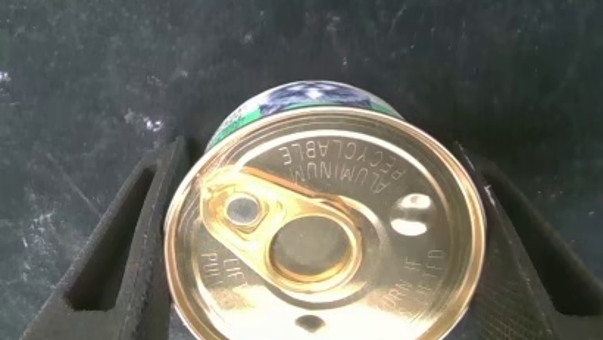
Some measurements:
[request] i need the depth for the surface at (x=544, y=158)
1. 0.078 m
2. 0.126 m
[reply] 2.
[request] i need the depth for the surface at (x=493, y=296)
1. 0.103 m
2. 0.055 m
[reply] 1.
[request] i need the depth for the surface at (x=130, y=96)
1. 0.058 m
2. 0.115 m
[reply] 2.
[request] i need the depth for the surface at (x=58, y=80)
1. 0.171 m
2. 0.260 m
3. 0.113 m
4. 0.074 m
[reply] 3.
